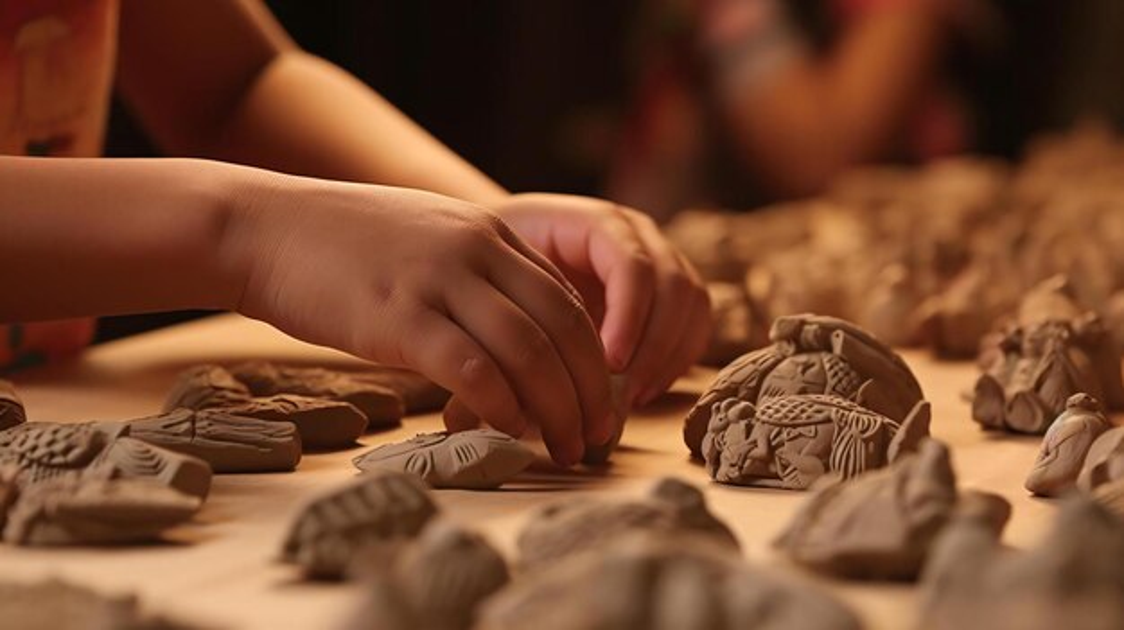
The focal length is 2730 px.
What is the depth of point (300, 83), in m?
1.033
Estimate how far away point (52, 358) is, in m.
0.924
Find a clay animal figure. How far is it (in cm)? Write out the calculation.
Position in the image: (812, 372)
Opposite edges: (692, 408), (904, 361)
Size in the image = √((904 − 692)² + (408 − 361)²) = 217 px
True size ≈ 6.0 cm
Distance from the camera = focal length × true size / size in the image = 2730 × 6.0 / 217 = 75.5 cm
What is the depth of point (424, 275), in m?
0.705
